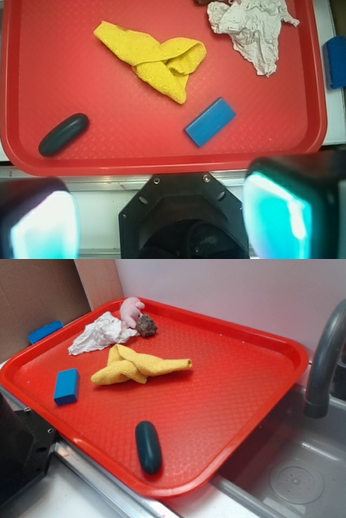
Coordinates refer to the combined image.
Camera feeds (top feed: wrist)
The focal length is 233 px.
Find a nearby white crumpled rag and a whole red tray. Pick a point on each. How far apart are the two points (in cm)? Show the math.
Nearby white crumpled rag: at (253, 25), depth ≈ 28.4 cm
Whole red tray: at (76, 22), depth ≈ 30.1 cm
Difference across the image ≈ 22.6 cm
Depth difference = 30.1 − 28.4 = 1.7 cm
Straight-line distance = √(difference across the image² + depth difference²) = √(22.6² + 1.7²) = 22.7 cm
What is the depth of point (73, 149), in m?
0.29
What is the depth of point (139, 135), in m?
0.29
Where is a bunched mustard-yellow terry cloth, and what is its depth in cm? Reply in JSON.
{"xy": [152, 58], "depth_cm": 28.2}
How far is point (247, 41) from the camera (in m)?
0.29
